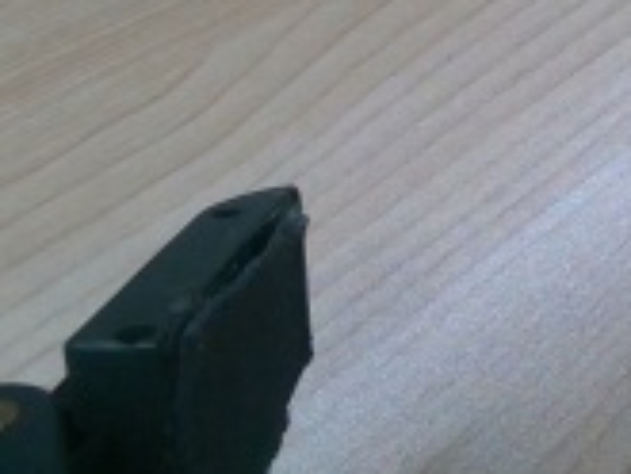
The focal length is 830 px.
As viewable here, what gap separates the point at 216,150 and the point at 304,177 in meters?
0.019

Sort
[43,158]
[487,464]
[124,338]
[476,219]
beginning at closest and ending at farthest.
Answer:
[124,338]
[487,464]
[476,219]
[43,158]

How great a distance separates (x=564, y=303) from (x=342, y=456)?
42 millimetres

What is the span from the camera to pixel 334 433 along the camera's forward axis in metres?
0.132

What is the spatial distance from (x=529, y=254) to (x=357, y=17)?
0.225 feet

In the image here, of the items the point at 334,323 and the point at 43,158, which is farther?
the point at 43,158

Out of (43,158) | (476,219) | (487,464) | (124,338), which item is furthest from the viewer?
(43,158)

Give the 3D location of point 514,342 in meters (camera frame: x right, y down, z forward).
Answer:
(0.032, 0.017, 0.132)

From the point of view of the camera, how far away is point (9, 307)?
0.159 m

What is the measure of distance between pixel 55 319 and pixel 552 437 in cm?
8.7

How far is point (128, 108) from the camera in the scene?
177mm

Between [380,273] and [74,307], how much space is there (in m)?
0.053

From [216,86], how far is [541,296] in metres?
0.081

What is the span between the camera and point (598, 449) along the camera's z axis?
0.120m

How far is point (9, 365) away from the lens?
15.3cm

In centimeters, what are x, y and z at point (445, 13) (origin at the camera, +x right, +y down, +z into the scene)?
(2.7, -4.7, 17.2)

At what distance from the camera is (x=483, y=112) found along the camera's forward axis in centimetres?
15.7

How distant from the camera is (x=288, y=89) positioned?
0.561 feet

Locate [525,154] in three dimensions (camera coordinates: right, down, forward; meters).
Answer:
(0.039, -0.015, 0.150)

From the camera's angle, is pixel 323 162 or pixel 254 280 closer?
pixel 254 280

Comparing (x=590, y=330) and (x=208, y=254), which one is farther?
(x=590, y=330)

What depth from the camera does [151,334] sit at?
7.3cm

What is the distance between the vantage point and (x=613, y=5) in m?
0.163
